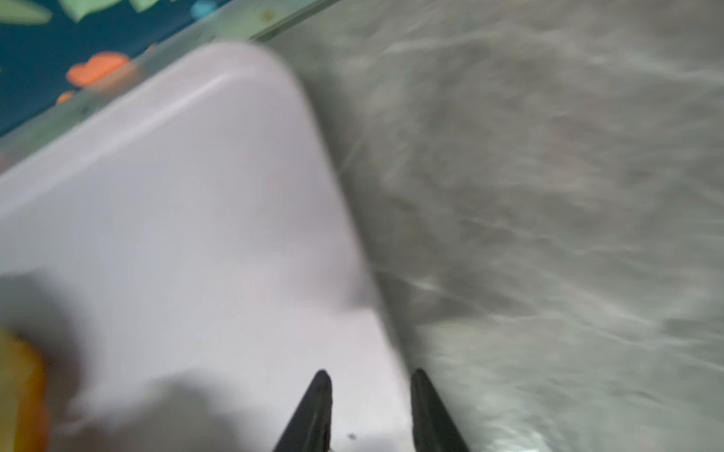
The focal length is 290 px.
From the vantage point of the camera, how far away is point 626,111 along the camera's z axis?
9.6cm

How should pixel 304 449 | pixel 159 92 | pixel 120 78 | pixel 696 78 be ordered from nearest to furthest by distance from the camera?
pixel 304 449, pixel 696 78, pixel 159 92, pixel 120 78

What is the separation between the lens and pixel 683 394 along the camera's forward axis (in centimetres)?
9.8

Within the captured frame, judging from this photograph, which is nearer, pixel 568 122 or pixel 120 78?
pixel 568 122

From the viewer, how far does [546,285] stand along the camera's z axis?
104 mm

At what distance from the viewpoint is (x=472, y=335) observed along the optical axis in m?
0.111

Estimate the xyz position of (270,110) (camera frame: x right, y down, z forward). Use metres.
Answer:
(-0.038, -0.045, 0.121)

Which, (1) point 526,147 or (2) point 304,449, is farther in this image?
(1) point 526,147

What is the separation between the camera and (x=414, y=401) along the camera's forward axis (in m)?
0.078

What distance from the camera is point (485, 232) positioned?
10.8cm

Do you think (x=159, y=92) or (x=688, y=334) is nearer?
(x=688, y=334)

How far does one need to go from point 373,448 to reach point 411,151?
0.114 metres

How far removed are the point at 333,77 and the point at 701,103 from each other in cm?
12.6

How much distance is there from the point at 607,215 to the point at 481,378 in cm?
7.1

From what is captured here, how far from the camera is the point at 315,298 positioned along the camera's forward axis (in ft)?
0.402

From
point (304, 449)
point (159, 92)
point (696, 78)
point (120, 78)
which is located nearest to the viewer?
point (304, 449)

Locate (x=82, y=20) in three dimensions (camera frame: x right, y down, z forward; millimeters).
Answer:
(-125, -86, 132)

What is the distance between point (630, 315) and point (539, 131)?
0.068 metres

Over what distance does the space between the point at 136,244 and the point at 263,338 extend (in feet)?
0.242

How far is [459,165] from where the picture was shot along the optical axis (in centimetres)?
10.8

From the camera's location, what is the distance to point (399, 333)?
0.382ft

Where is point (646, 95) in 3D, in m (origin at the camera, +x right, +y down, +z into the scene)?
(0.096, -0.041, 0.094)

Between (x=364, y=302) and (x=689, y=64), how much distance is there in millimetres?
135
